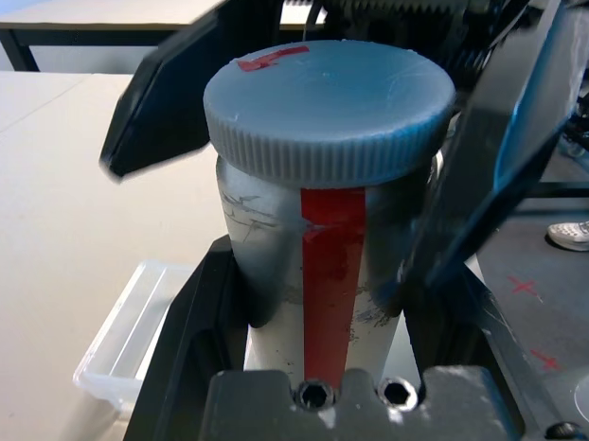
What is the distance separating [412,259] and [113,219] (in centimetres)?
35.4

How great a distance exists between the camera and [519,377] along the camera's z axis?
0.07 metres

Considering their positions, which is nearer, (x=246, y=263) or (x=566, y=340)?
(x=246, y=263)

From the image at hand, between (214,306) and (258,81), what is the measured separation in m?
0.05

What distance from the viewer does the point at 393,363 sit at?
0.26 metres

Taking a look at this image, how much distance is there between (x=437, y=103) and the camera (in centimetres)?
7.5

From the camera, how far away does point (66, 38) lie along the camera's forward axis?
118.5 cm

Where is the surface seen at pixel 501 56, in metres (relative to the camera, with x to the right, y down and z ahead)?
(0.044, -0.035, 0.078)

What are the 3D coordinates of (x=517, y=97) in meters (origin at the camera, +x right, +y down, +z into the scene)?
(0.042, -0.023, 0.070)

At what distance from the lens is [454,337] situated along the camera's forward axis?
8.7 centimetres

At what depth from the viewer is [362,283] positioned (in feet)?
0.31

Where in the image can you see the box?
[133, 340]

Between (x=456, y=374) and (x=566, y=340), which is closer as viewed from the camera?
(x=456, y=374)

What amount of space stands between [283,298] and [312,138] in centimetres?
4.7

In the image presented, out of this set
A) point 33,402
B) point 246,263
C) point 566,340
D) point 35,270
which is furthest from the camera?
point 566,340

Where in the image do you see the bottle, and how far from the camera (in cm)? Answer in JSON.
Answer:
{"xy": [324, 278], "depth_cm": 9.1}

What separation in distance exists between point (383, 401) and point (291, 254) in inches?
1.45

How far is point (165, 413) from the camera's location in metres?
0.07

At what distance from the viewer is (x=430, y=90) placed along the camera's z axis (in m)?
0.08
